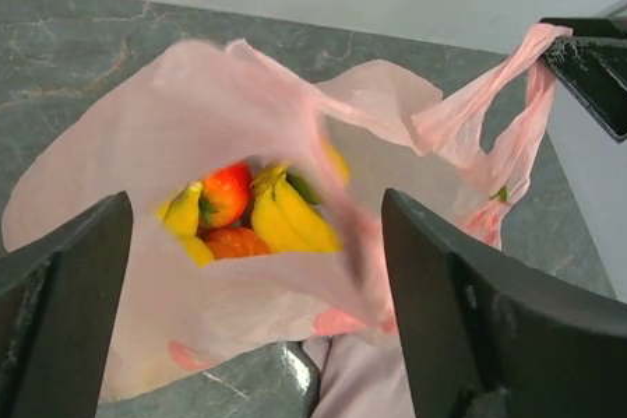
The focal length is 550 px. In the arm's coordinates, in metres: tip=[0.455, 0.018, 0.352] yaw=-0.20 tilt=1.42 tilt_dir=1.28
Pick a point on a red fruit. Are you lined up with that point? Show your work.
Red fruit: at (221, 204)
Where the gripper would land if it went straight down: (38, 358)
Gap right in the image ≈ 0.119 m
Gap up in the image ≈ 0.125 m
Image right, in the arm's axes = (cos(yaw), sin(yaw)) = (cos(-0.20), sin(-0.20)) = (0.980, -0.199)
Image up, in the arm's axes = (-sin(yaw), cos(yaw)) = (0.199, 0.980)
Move = gap right × image right + gap up × image up = 0.119 × (0.980, -0.199) + 0.125 × (0.199, 0.980) = (0.141, 0.099) m
New position = tip + move = (0.455, 0.018) + (0.141, 0.099) = (0.596, 0.117) m
Distance to move = √(0.141² + 0.099²) = 0.172 m
Lined up (within 0.02 m)? 0.172 ≥ 0.02, so no
